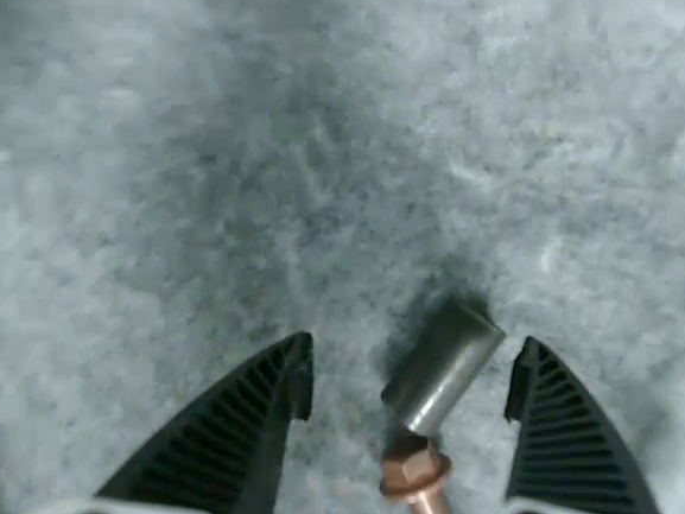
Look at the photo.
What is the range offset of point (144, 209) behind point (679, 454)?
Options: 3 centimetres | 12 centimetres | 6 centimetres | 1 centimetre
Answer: 3 centimetres
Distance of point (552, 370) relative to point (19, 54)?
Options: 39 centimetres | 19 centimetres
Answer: 19 centimetres
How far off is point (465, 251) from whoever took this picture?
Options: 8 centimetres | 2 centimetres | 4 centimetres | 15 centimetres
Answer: 15 centimetres
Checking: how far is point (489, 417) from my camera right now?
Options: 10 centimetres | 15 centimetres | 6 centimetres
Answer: 15 centimetres
